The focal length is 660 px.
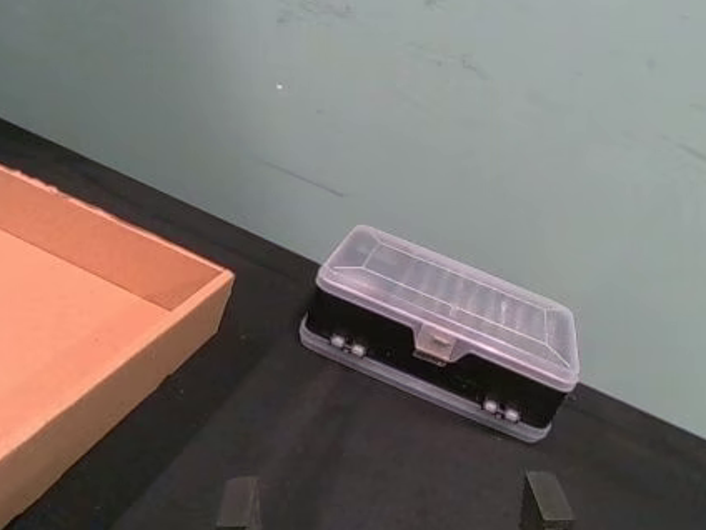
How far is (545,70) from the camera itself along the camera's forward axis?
0.64 meters

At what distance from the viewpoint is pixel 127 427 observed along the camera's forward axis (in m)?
0.29

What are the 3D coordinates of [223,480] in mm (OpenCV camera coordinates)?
(-55, 92, 278)

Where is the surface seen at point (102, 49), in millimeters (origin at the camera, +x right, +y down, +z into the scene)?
(-305, -263, 791)

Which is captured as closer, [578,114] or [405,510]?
[405,510]

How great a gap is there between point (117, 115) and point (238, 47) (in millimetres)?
198

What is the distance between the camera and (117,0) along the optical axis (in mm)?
761

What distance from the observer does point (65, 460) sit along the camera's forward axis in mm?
249

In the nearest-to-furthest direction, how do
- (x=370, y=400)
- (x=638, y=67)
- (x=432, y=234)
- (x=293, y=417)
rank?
(x=293, y=417)
(x=370, y=400)
(x=638, y=67)
(x=432, y=234)

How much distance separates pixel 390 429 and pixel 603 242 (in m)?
0.42

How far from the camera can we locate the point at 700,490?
0.39m

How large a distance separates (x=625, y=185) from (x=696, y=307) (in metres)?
0.15

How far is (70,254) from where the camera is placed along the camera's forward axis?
37.4cm

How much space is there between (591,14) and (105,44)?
1.809 ft

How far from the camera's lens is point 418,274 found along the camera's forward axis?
40.1 centimetres

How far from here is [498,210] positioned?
700 millimetres

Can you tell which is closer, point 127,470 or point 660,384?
point 127,470

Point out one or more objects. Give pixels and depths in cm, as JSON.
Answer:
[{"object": "box", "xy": [60, 419], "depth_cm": 22.8}, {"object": "case", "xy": [445, 325], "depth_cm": 36.1}]
